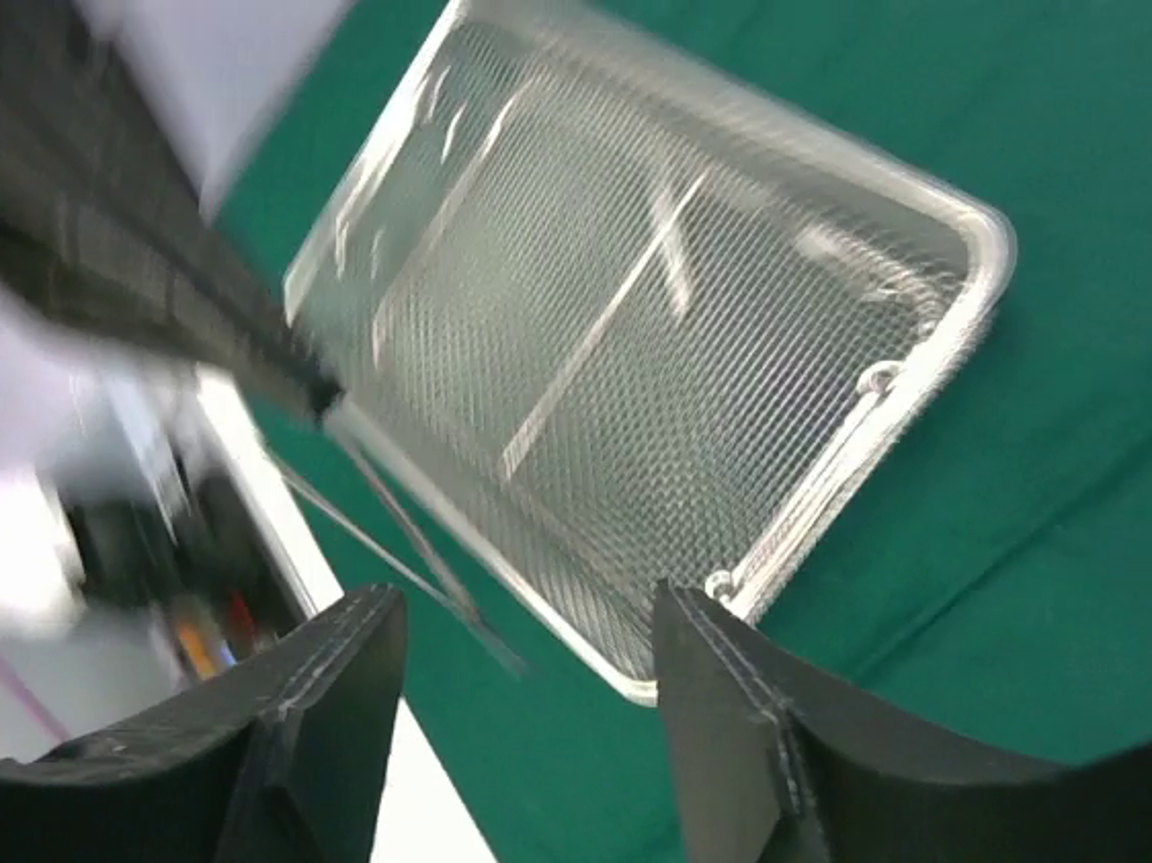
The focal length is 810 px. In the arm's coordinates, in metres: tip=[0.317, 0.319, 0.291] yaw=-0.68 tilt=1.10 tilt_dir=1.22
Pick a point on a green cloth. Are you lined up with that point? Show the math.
Green cloth: at (995, 585)
Where the gripper would land, going straight down: (832, 597)
Error right in the image ~ 0.069 m
Error up in the image ~ 0.005 m
Image right, in the arm's axes = (cos(yaw), sin(yaw)) = (cos(-0.68), sin(-0.68)) = (0.778, -0.629)
Image up, in the arm's axes = (-sin(yaw), cos(yaw)) = (0.629, 0.778)
Move = error right * image right + error up * image up = 0.069 * (0.778, -0.629) + 0.005 * (0.629, 0.778) = (0.057, -0.040) m
Target = tip + move = (0.317, 0.319) + (0.057, -0.040) = (0.374, 0.279) m
Length of the move = sqrt(0.057**2 + (-0.040)**2) = 0.070 m
Lined up (within 0.02 m)? 0.070 >= 0.02, so no
